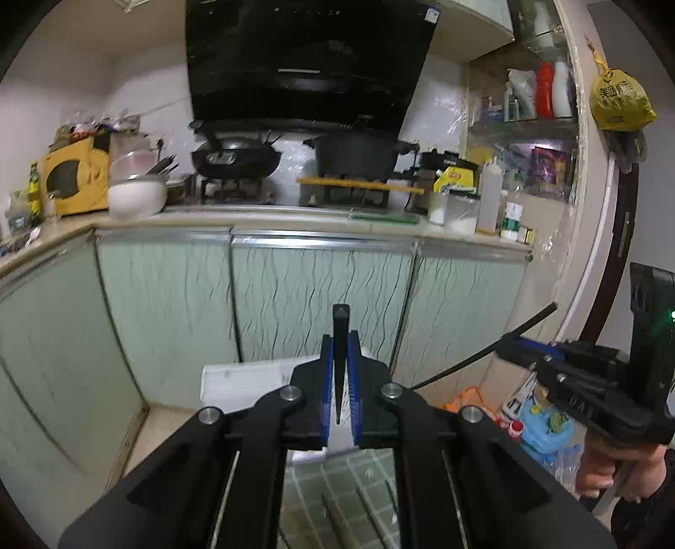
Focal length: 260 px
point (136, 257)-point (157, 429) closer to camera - Point (136, 257)
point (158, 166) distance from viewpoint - 0.506 m
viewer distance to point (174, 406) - 0.757 m
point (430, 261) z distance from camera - 0.634 m
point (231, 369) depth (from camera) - 0.314 m
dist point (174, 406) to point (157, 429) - 0.141 m
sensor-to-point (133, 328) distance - 0.612 m
